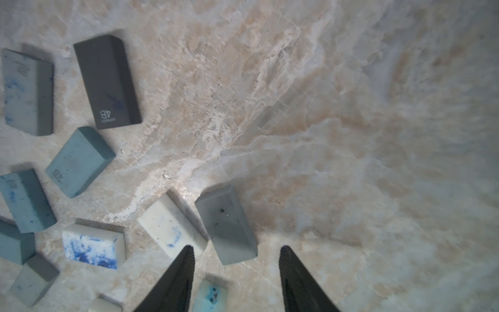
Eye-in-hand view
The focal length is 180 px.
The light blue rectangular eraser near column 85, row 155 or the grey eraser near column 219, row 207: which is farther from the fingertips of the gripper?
light blue rectangular eraser

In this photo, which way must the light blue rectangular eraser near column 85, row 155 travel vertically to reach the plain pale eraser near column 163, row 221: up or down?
down

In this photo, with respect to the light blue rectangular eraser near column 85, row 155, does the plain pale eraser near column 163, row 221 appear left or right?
right

